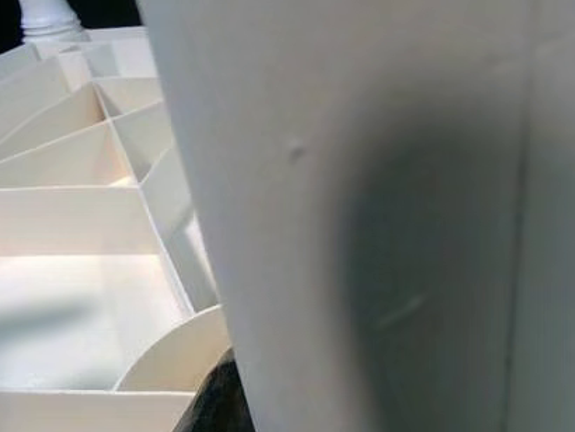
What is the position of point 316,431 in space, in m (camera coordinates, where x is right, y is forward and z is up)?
(0.003, 0.052, -0.020)

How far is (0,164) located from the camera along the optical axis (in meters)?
0.276

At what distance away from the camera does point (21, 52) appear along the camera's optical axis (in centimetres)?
43.6

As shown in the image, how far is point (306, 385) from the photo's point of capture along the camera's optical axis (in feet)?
0.171

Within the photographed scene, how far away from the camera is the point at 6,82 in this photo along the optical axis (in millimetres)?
398

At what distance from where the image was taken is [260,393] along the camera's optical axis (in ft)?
0.178

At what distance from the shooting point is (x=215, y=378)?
0.073 m

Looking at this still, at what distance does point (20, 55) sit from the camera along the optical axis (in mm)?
433

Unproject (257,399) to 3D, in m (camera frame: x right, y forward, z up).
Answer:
(-0.003, 0.055, -0.018)

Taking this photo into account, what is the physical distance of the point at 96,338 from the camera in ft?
0.685

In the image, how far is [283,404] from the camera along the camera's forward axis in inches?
2.10
